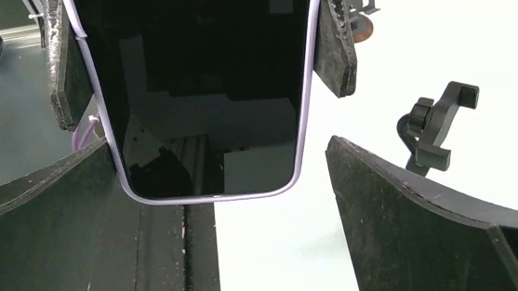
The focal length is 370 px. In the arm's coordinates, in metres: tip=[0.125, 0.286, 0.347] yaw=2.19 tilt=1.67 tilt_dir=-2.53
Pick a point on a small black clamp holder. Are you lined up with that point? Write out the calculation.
Small black clamp holder: pixel (434, 126)
Going straight down, the gripper lands at: (221, 144)
Error right in the picture ≈ 0.155 m
Error up in the picture ≈ 0.095 m
Picture right, in the arm's axes = (cos(yaw), sin(yaw)) = (cos(2.19), sin(2.19)) = (-0.580, 0.814)
Picture up, in the arm's axes = (-sin(yaw), cos(yaw)) = (-0.814, -0.580)
Move = error right × picture right + error up × picture up = 0.155 × (-0.580, 0.814) + 0.095 × (-0.814, -0.580) = (-0.167, 0.071) m
New position = tip + move = (0.125, 0.286) + (-0.167, 0.071) = (-0.042, 0.357) m
Distance to move = √((-0.167)² + 0.071²) = 0.181 m
Lined up (within 0.02 m)? 0.181 ≥ 0.02, so no
